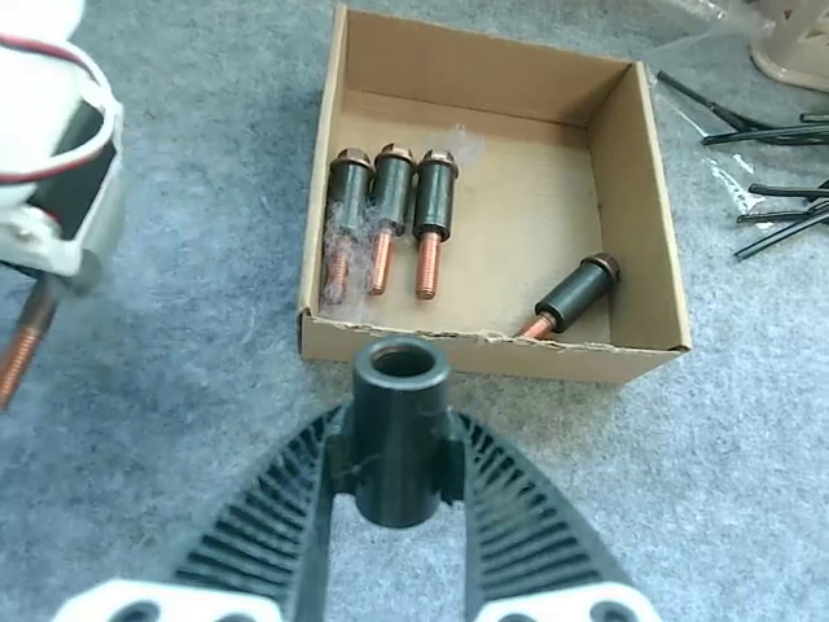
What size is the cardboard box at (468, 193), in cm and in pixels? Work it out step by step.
Physical size ≈ 15.3 cm
Edge pixels: (312, 181), (669, 210)
Size in pixels = √((669 - 312)² + (210 - 181)²) = 358 px
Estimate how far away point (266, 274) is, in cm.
25.9
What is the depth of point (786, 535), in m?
0.26
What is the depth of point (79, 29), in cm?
29.0
